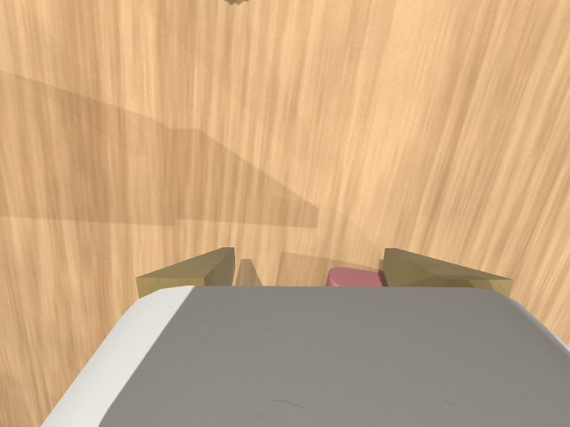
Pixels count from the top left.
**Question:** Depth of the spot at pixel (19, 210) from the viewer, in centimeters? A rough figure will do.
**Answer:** About 15 centimeters

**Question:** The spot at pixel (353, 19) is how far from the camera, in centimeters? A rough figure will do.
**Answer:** About 12 centimeters

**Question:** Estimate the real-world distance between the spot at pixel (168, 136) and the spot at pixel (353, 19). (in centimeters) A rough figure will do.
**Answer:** About 8 centimeters

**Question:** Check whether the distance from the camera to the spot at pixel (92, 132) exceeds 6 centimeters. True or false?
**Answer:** True

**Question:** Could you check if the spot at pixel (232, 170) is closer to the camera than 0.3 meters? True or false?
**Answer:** True

